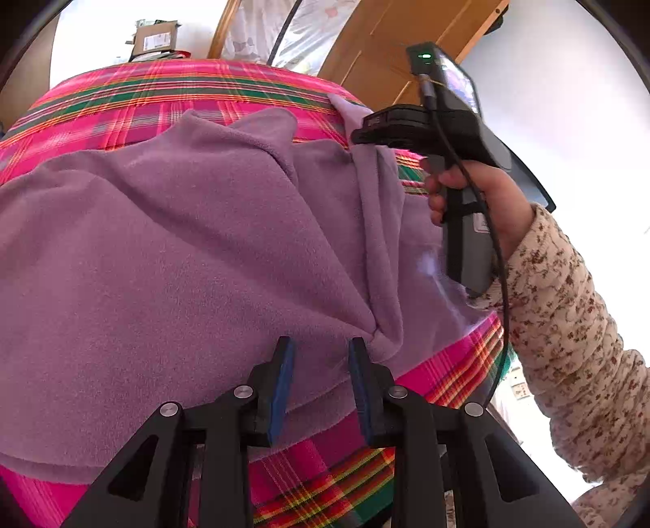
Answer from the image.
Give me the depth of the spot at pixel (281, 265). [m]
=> ~0.132 meters
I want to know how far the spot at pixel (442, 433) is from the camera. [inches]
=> ~2.5 inches
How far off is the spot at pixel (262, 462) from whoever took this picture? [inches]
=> ~3.6 inches
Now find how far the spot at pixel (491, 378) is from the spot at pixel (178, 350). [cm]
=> ~25.3 centimeters
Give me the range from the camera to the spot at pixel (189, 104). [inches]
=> ~8.4 inches
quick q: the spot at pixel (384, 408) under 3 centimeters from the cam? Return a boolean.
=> false
